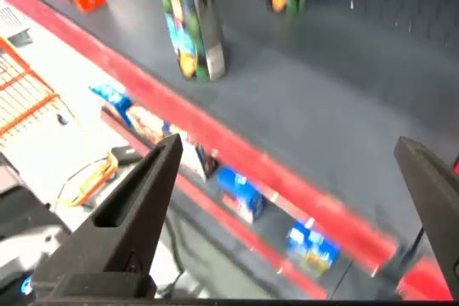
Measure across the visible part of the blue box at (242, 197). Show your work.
Real size: about 12.0 cm
Opposite edges: (218, 173), (258, 213)
Apparent size = sqrt((258 - 218)^2 + (213 - 173)^2) = 57 px
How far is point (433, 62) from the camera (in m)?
0.36
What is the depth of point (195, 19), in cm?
29.9
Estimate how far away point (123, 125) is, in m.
0.86
